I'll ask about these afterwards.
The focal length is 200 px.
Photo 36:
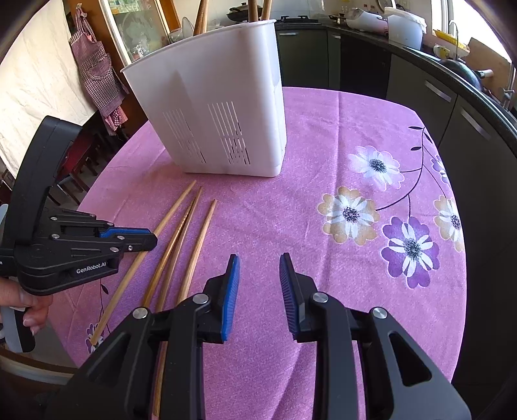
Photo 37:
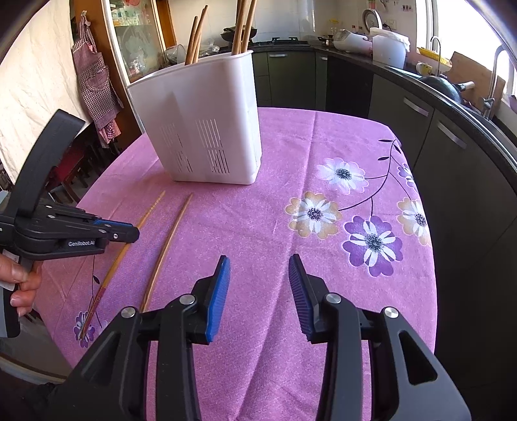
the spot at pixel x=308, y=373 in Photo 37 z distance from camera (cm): 11.4
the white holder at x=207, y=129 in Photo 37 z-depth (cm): 19.1
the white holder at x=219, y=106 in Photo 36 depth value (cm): 14.6
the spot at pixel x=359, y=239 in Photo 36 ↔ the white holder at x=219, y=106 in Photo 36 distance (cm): 16.5
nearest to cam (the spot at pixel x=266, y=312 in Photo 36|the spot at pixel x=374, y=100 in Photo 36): spot at pixel x=266, y=312 in Photo 36
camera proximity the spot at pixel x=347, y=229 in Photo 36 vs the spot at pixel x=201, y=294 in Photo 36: spot at pixel x=201, y=294 in Photo 36
